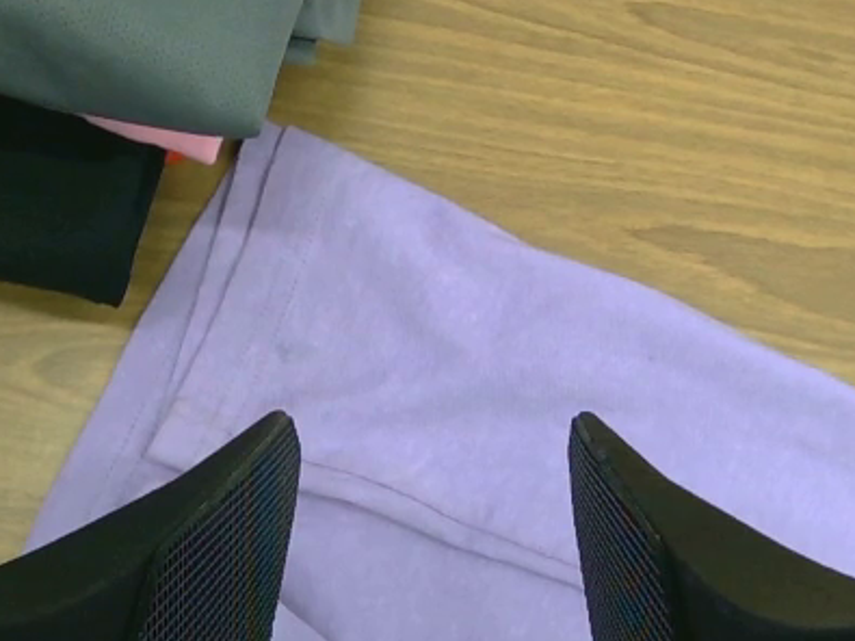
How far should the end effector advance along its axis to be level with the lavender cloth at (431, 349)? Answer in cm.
About 9.5 centimeters.

